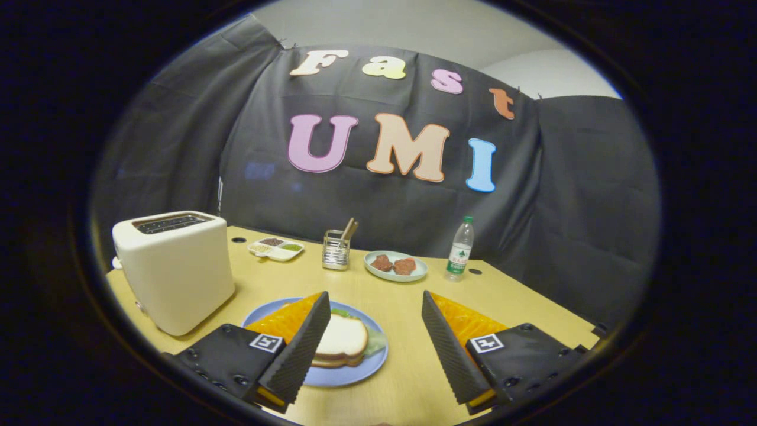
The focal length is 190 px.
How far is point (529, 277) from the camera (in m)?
0.856
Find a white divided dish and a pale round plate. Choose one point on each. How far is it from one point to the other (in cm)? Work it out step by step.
White divided dish: pixel (264, 250), depth: about 50.4 cm
Pale round plate: pixel (414, 278), depth: about 52.0 cm
Gap in the image plane: about 45.8 cm
Depth gap = 52.0 - 50.4 = 1.6 cm
Total distance = sqrt(gap in the image plane^2 + depth gap^2) = sqrt(45.8^2 + 1.6^2) = 45.8 cm
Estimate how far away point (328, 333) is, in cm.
20.8
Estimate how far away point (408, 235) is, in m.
0.895
